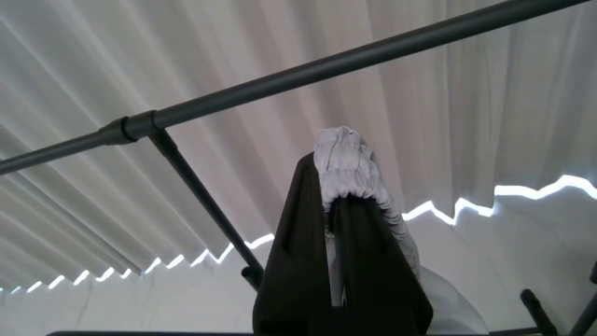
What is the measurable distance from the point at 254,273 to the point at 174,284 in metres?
1.181

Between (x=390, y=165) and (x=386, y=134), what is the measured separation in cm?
16.1

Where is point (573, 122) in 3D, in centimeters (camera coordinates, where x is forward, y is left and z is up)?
(111.3, -102.6, 17.7)

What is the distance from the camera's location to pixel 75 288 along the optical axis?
182.2 cm

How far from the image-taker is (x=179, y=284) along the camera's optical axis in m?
1.614

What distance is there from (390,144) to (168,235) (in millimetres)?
1199

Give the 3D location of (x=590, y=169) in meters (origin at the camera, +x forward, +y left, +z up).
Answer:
(1.247, -1.216, 0.004)

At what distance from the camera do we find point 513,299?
1.099 meters

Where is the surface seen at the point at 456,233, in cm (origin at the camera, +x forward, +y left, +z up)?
(133.5, -71.2, -28.2)

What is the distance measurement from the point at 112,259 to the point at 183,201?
2.162ft

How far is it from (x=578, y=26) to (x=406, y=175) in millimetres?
700

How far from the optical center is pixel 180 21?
2.979 ft

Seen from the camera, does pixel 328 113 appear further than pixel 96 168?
No

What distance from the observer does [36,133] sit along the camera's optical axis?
3.826 feet

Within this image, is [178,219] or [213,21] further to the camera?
[178,219]

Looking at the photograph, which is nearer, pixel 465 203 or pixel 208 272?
pixel 465 203

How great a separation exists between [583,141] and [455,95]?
1.988 feet

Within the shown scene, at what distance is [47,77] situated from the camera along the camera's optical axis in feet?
3.367

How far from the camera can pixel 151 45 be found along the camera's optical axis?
37.04 inches

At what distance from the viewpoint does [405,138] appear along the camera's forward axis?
3.830 feet

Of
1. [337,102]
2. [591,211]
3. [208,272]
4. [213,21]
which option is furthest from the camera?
[208,272]

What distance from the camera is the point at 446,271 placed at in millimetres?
1232

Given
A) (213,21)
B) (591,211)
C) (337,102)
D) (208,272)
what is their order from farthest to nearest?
(208,272), (591,211), (337,102), (213,21)
